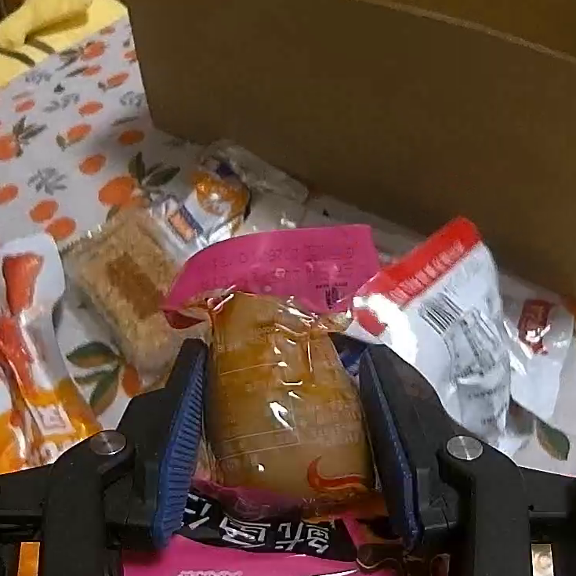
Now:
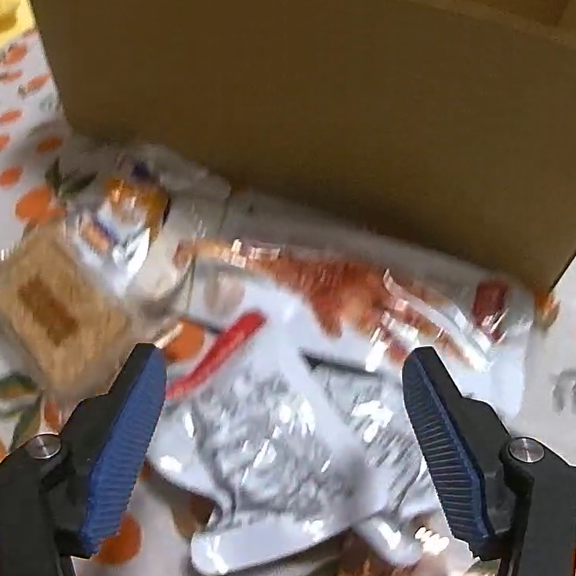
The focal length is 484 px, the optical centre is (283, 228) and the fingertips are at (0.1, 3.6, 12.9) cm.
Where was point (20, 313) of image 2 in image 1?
[107, 287]
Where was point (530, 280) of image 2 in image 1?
[571, 295]
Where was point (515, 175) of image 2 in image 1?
[564, 197]
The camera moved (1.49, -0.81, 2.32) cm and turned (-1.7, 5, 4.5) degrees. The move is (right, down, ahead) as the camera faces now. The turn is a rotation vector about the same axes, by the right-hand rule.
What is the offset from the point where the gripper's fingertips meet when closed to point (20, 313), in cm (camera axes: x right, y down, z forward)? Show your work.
In image 1: (107, 287)
Lens distortion: too large to triangulate
Depth: about 18.5 cm
Right of the camera: about -11.4 cm
Down from the camera: about 3.7 cm
From the fingertips = (right, down, depth) - fingertips = (-11.4, 3.7, 18.5) - (0.1, 3.6, 12.9) = (-11.5, 0.1, 5.6) cm
If I closed now, would that point be between the fingertips? no
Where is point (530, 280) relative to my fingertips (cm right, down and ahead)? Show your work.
In image 1: (571, 295)
Lens distortion: significant, but it mostly cancels in the depth
Corrected for the turn = (571, 295) rotated by (1.7, -5, -4.5) degrees = (519, 258)
Parallax in y = 258 - 280 = -22 px
Pixels from centre = 258 - 228 = 30 px
Depth = (focal length * move down - pixels from centre * move ahead) / parallax = (484 * (-0.81) - 30 * 2.32) / (-22) = (-392.04 - 69.6) / (-22) = -461.64 / (-22) = 21.0 cm
Right of the camera: about 11.8 cm
Down from the camera: about 2.5 cm
From the fingertips = (right, down, depth) - fingertips = (11.8, 2.5, 21.0) - (0.1, 3.6, 12.9) = (11.7, -1.1, 8.1) cm
If I closed now, would that point be between the fingertips? no
